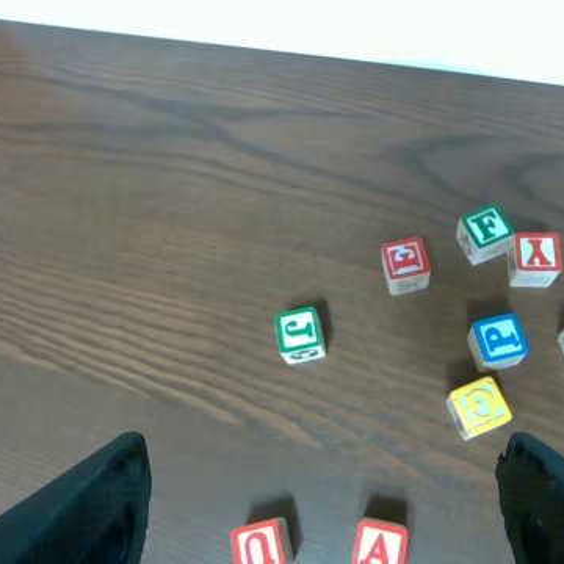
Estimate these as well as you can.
Which way do you tap the green-lettered cube at (296, 323), left or right in this view, to close the gap between it and the yellow-topped cube at (478, 408)?
Answer: right
If the green-lettered cube at (296, 323) were pushed toward the right edge of the photo, would it get horizontally farther from the yellow-topped cube at (478, 408)?
Answer: no
